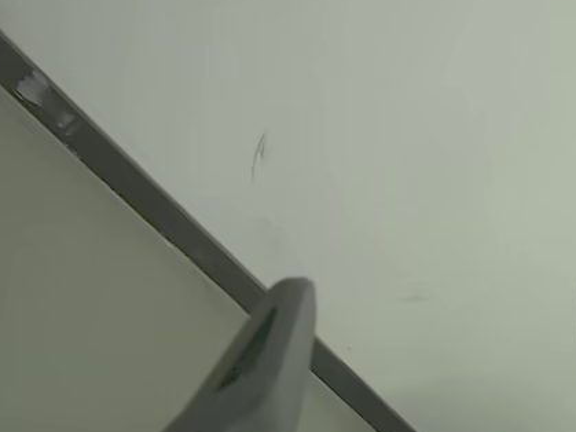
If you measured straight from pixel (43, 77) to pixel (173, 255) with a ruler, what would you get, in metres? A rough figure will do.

0.24 metres

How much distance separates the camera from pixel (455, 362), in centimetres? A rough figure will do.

It's roughly 90 centimetres from the lens.

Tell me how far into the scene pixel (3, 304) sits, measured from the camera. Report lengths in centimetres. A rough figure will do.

69 centimetres.

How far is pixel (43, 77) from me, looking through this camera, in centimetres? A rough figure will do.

Depth: 81 centimetres.

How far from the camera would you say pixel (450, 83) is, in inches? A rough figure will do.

That's 27 inches.

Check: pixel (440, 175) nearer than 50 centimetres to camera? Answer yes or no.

no

